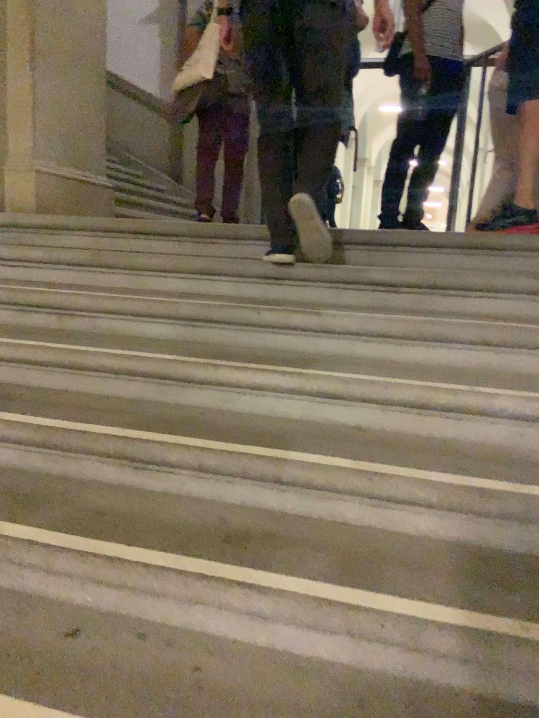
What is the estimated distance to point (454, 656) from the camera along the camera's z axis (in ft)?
3.80

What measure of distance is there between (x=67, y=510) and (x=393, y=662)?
844mm

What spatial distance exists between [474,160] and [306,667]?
2.88 meters

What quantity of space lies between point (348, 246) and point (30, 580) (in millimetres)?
1739

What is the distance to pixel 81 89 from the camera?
3596 millimetres

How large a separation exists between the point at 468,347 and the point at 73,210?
2.49m

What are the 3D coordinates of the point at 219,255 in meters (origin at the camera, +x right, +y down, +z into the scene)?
(-0.22, -0.43, 2.66)

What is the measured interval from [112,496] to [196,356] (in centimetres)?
57

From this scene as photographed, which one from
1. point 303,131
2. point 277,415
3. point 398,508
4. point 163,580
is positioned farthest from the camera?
point 303,131

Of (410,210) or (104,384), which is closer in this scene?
(104,384)

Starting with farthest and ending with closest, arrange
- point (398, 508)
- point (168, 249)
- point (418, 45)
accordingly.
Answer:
point (418, 45), point (168, 249), point (398, 508)

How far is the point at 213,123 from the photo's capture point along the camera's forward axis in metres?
3.98

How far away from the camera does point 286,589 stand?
1.20 m

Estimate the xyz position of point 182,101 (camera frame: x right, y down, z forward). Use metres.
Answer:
(-0.56, -1.63, 3.86)

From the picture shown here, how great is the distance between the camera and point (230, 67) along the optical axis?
3881 mm

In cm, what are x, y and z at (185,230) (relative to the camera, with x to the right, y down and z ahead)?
(-41, -59, 290)

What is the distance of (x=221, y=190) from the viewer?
13.3ft

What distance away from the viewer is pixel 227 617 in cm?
128

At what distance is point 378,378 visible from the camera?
177 centimetres

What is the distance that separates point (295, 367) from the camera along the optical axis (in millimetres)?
1891

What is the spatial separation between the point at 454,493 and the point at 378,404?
0.44m

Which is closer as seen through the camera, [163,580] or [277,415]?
[163,580]

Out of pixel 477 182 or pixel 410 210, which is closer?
pixel 477 182
